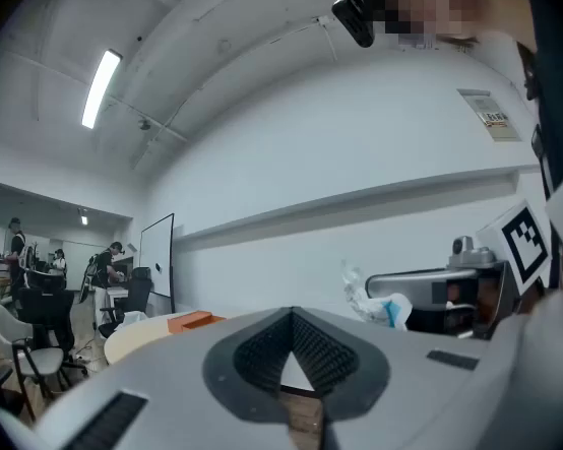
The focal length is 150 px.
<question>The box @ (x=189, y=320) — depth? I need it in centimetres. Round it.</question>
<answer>~70cm.</answer>
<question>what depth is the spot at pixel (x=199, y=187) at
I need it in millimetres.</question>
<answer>~1573mm.</answer>
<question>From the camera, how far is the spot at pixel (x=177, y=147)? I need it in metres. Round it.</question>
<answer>~2.19m.</answer>
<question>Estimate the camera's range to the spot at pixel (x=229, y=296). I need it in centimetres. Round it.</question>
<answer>~128cm.</answer>
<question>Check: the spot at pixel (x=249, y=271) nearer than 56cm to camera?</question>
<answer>Nope.</answer>
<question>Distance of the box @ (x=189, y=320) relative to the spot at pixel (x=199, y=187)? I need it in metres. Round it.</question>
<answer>~1.34m.</answer>
